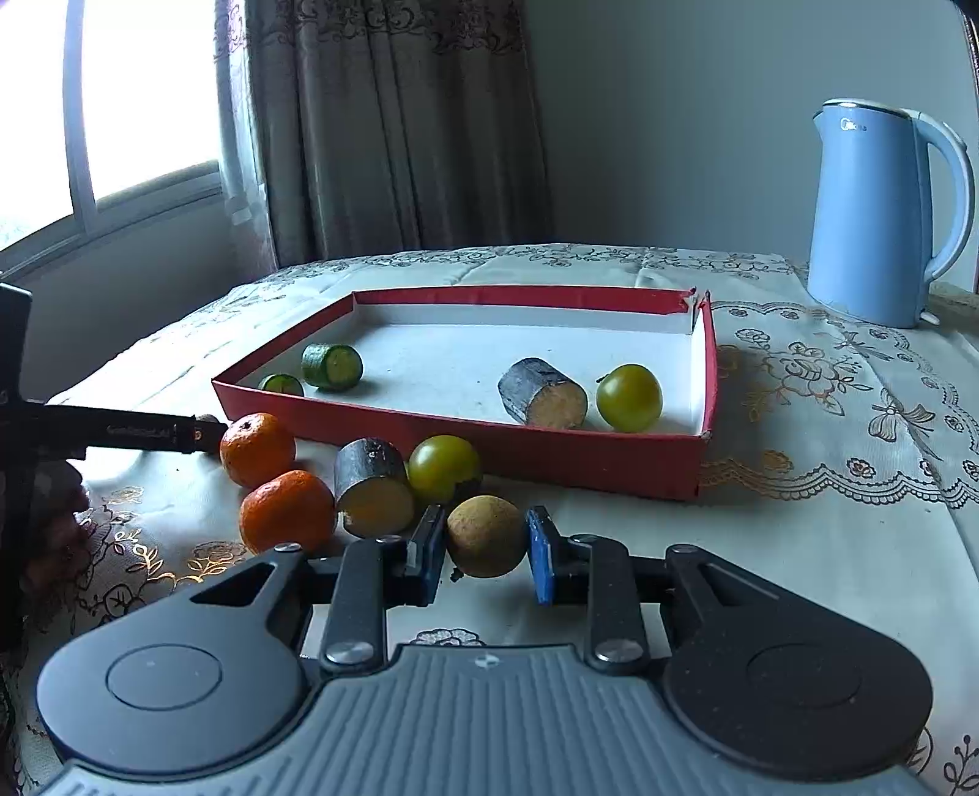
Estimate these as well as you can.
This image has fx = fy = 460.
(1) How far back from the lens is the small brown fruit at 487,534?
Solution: 12.0 cm
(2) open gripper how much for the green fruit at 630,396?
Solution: 3.3 cm
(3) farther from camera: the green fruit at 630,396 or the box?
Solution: the box
